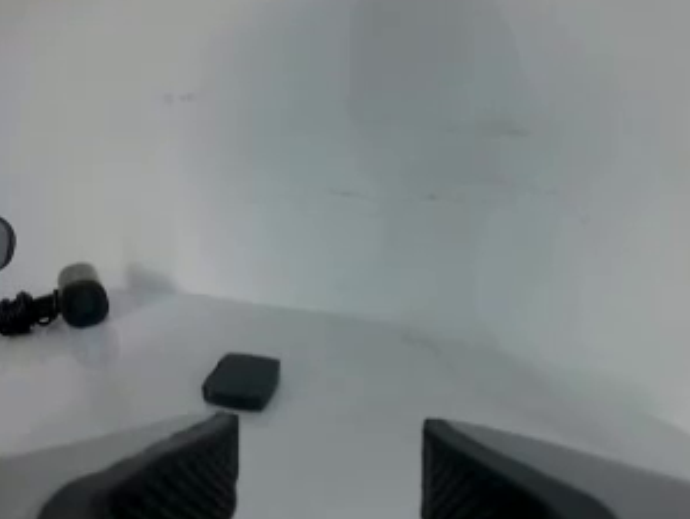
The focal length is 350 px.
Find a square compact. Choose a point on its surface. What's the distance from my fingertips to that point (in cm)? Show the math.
Where the fingertips would meet: at (312, 411), depth ≈ 10.7 cm
Square compact: at (239, 383), depth ≈ 32.2 cm
Ahead = object depth - fingertip depth = 32.2 - 10.7 = 21.5 cm
Right of the fingertips ≈ -8.5 cm
Down from the fingertips ≈ 8.1 cm
Total distance = √(ahead² + right² + down²) = √(21.5² + (-8.5)² + 8.1²) = 24.5 cm
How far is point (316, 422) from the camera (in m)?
0.302
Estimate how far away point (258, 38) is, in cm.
42.8
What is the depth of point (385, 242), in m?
0.453
